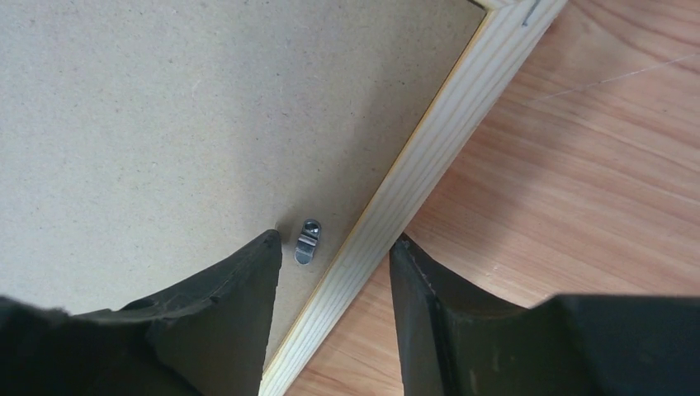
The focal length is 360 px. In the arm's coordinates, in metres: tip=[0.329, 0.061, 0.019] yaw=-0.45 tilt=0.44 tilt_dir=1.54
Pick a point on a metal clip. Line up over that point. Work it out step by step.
Metal clip: at (307, 242)
Spot straight below the gripper: (332, 237)
Offset right in the image ≈ -0.011 m
Offset up in the image ≈ -0.003 m
Image right, in the arm's axes = (cos(yaw), sin(yaw)) = (cos(-0.45), sin(-0.45)) = (0.900, -0.435)
Image up, in the arm's axes = (-sin(yaw), cos(yaw)) = (0.435, 0.900)
Move = offset right · image right + offset up · image up = -0.011 · (0.900, -0.435) + (-0.003) · (0.435, 0.900) = (-0.011, 0.002) m
New position = tip + move = (0.329, 0.061) + (-0.011, 0.002) = (0.318, 0.063) m
Length of the move = √((-0.011)² + 0.002²) = 0.011 m
Lined up to begin with (within 0.02 m)? 0.011 < 0.02, so yes
